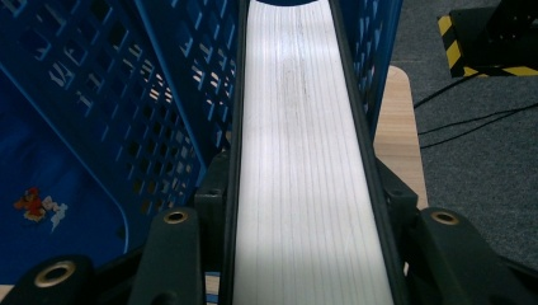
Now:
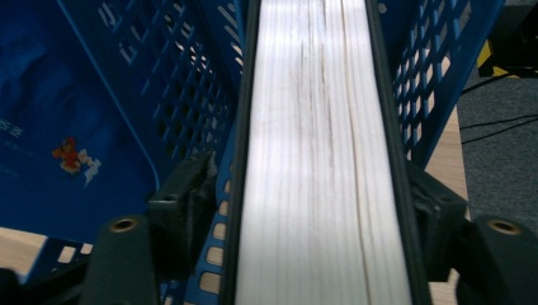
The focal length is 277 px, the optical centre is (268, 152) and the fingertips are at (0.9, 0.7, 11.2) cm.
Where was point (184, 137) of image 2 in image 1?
[152, 172]
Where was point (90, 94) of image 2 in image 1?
[52, 143]
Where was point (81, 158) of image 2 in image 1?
[46, 205]
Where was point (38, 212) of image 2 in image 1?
[2, 265]
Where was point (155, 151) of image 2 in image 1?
[120, 192]
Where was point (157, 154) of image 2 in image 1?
[123, 194]
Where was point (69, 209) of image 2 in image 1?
[35, 256]
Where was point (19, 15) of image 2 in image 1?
out of view
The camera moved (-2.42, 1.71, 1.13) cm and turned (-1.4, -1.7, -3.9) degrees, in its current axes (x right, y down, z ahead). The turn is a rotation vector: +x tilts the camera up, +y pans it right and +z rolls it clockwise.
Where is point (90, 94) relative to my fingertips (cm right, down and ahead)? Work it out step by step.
Same point in image 1: (52, 143)
Lens distortion: small
Without the rotation = (52, 143) rotated by (1.4, 1.7, 3.9) degrees = (66, 122)
Shift in y = 122 - 94 = 28 px
Pixels from centre = 122 - 152 = -30 px
Depth = (focal length · move down - pixels from centre · move ahead) / shift = (277 · 1.71 - (-30) · 1.13) / 28 = (473.67 - (-33.9)) / 28 = 507.57 / 28 = 18.1 cm
Right of the camera = (x - centre x) · depth / focal length = (90 - 268) · 18.1 / 277 = -11.6 cm
Down from the camera = (y - centre y) · depth / focal length = (94 - 152) · 18.1 / 277 = -3.8 cm
Offset = (right, down, depth) - fingertips = (-11.6, -3.8, 18.1) - (0.9, 0.7, 11.2) = (-12.5, -4.5, 6.9) cm
Is that point where the fingertips would close? no
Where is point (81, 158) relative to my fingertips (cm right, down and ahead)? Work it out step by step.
Same point in image 1: (46, 205)
Lens distortion: small
Without the rotation = (46, 205) rotated by (1.4, 1.7, 3.9) degrees = (57, 182)
Shift in x = 57 - 81 = -24 px
Pixels from centre = 57 - 268 = -211 px
Depth = (focal length · move right - pixels from centre · move ahead) / shift = (277 · (-2.42) - (-211) · 1.13) / (-24) = (-670.34 - (-238.43)) / (-24) = -431.91 / (-24) = 18.0 cm
Right of the camera = (x - centre x) · depth / focal length = (81 - 268) · 18.0 / 277 = -12.2 cm
Down from the camera = (y - centre y) · depth / focal length = (158 - 152) · 18.0 / 277 = 0.4 cm
Offset = (right, down, depth) - fingertips = (-12.2, 0.4, 18.0) - (0.9, 0.7, 11.2) = (-13.1, -0.3, 6.8) cm
Is that point where the fingertips would close? no
